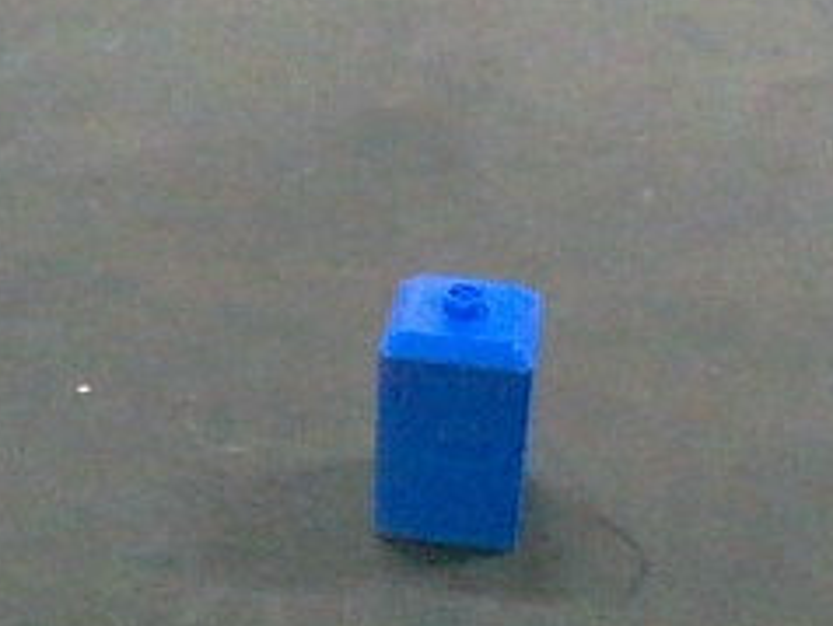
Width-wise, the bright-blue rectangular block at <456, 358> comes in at 44 millimetres.
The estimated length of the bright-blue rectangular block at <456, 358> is 83 millimetres.
